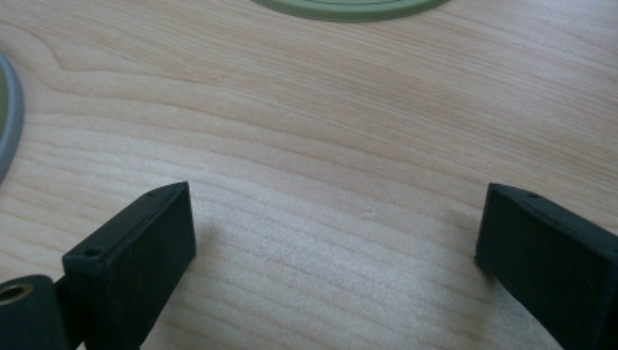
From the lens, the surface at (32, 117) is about 0.122 m away.
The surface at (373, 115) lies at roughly 0.123 m from the camera.
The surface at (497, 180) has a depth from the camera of 0.111 m.
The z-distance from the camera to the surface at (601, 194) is 0.109 m.
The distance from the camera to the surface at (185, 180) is 0.111 m.
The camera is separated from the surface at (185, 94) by 0.128 m.
